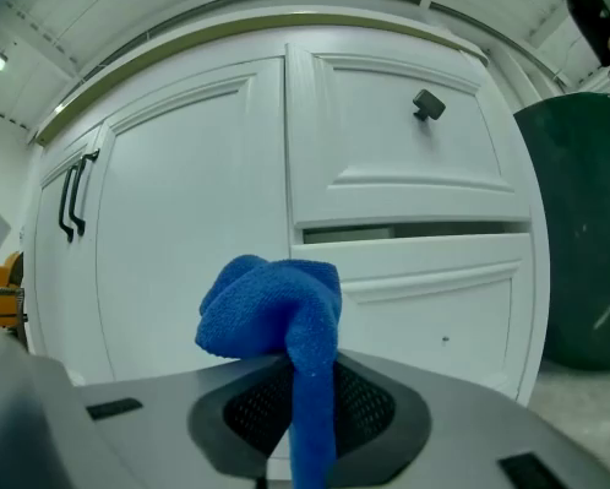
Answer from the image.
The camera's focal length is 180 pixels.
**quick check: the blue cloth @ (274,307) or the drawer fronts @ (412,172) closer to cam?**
The blue cloth.

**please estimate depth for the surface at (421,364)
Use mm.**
135 mm.

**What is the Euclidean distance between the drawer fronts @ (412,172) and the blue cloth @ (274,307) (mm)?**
164 mm.

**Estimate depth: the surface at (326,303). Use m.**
0.090 m.

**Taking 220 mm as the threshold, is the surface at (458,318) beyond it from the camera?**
Nope.

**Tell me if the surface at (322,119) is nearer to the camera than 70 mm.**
Nope.

